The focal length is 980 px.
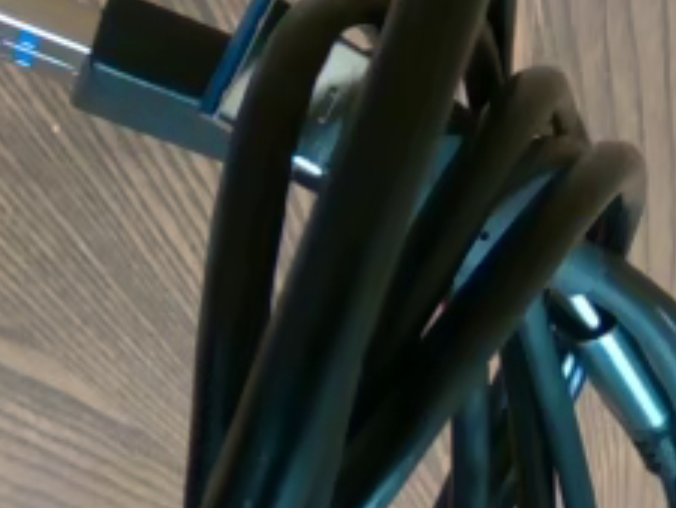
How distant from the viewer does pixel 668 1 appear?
0.278 m

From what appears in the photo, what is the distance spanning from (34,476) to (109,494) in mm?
42

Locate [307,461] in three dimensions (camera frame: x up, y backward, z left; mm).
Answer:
(-14, -64, 2)

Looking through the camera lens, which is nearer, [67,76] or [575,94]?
[67,76]

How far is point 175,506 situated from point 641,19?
0.863 feet

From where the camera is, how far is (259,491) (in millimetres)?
63

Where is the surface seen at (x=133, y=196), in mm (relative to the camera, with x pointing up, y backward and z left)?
(15, -253, 54)

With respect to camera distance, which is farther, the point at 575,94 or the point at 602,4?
the point at 575,94

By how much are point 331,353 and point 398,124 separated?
1.6 cm

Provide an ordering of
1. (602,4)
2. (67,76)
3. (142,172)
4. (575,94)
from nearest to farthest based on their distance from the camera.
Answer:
(67,76)
(142,172)
(602,4)
(575,94)

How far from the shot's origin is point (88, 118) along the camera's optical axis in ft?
0.741

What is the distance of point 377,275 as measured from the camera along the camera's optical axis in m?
0.064

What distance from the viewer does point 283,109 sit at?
0.263 feet

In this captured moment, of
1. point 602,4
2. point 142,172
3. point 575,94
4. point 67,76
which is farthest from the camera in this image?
point 575,94

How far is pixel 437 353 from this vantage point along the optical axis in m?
0.081

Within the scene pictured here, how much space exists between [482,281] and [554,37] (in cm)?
20.0

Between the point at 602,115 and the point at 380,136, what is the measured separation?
254 millimetres

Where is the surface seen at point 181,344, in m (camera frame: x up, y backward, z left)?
(-0.030, -0.315, 0.051)

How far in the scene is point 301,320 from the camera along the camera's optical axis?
64 millimetres

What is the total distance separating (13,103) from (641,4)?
16.6cm

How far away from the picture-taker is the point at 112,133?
232 millimetres

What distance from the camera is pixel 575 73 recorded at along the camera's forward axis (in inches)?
11.28
